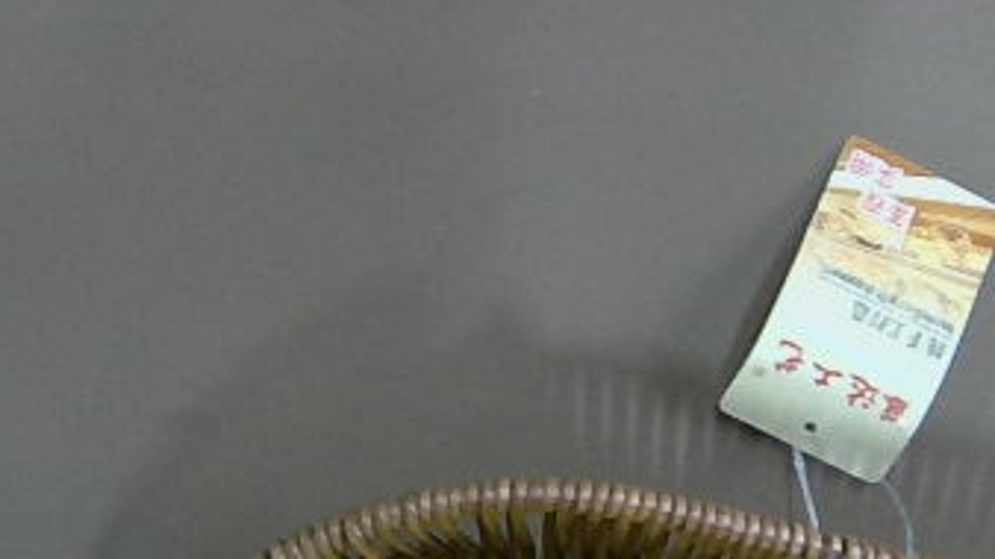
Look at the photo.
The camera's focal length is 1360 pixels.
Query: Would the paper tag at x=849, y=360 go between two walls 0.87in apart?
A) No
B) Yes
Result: A) No
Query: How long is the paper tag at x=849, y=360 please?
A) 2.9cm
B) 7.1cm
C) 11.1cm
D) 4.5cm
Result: B) 7.1cm
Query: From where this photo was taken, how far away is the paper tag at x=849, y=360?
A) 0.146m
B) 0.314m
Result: B) 0.314m
